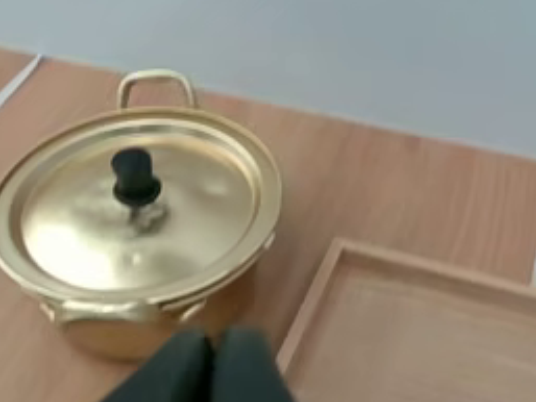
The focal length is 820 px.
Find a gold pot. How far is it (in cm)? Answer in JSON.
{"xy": [134, 221], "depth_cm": 40.1}
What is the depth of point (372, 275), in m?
0.458
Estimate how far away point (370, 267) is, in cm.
46.0
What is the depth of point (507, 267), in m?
0.466
